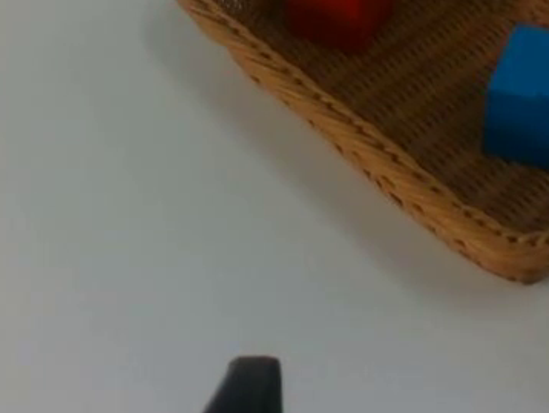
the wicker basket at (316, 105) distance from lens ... 457 millimetres
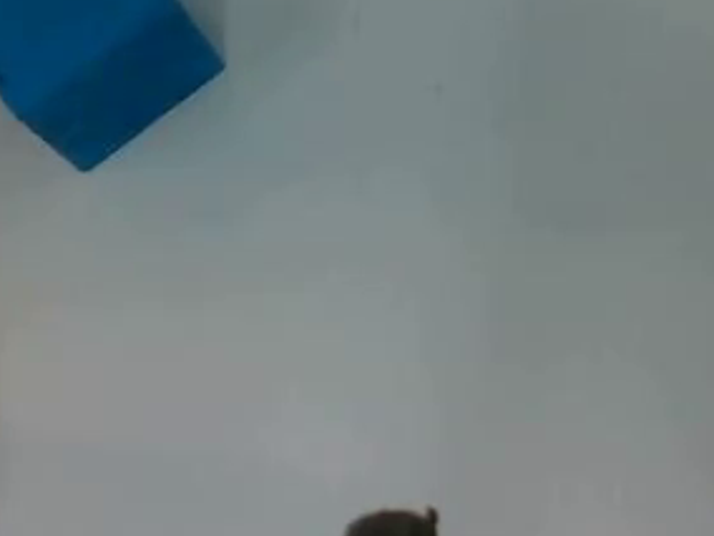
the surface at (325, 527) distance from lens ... 396 millimetres
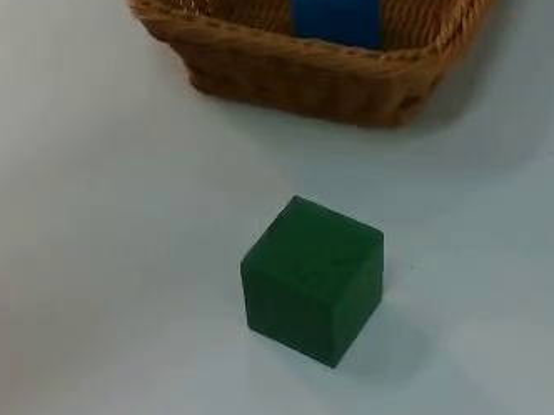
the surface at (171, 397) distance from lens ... 466 millimetres
